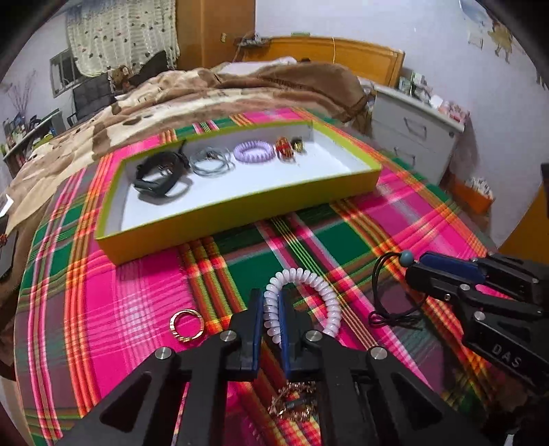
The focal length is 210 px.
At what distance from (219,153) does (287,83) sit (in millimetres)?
810

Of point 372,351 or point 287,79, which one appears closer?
point 372,351

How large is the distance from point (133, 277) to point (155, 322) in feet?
0.150

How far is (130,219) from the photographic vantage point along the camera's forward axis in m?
0.182

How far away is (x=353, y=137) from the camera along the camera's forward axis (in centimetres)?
33.1

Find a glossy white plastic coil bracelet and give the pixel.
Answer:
[322, 290]

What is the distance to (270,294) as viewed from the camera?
0.410ft

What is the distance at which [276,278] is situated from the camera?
135 mm

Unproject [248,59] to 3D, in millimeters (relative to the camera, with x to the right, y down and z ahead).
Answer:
(-219, -1695, 1430)

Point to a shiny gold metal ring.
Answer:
(186, 324)

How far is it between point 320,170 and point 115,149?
1.843 feet

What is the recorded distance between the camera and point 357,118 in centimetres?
71.0

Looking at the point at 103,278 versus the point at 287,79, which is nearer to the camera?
the point at 103,278

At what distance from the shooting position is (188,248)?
162 mm

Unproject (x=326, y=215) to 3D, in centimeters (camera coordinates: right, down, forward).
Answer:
(5.1, -2.3, 19.3)

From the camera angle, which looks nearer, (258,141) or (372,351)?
(372,351)

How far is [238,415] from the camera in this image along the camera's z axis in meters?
0.087

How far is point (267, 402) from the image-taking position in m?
0.094

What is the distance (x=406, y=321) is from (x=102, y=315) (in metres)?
0.231
